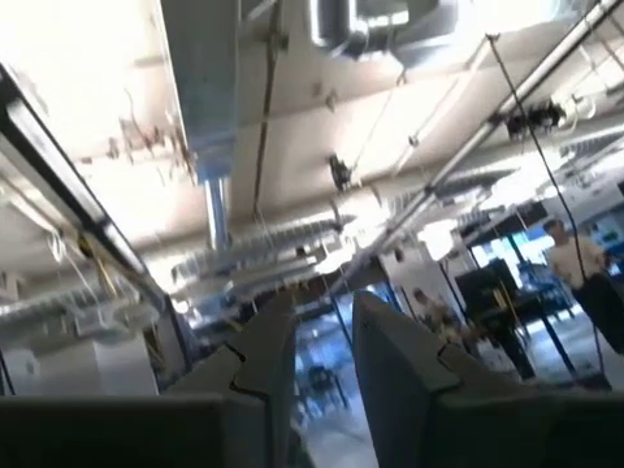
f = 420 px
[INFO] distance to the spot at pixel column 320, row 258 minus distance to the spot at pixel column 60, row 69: 2.92 meters
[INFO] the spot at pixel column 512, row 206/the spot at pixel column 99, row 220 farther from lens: The spot at pixel column 512, row 206
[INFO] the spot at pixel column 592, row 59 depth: 3.61 meters
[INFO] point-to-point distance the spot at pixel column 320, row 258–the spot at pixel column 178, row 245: 1.74 meters
